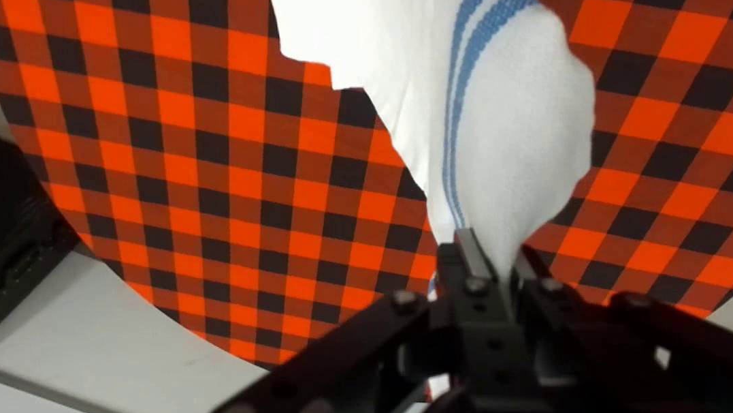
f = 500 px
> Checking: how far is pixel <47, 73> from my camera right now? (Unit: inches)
Approx. 23.1 in
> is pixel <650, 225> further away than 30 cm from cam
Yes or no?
Yes
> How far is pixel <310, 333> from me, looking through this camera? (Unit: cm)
Approx. 75.8 cm
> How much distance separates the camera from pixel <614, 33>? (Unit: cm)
Approx. 44.1 cm
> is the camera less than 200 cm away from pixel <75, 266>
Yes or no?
Yes
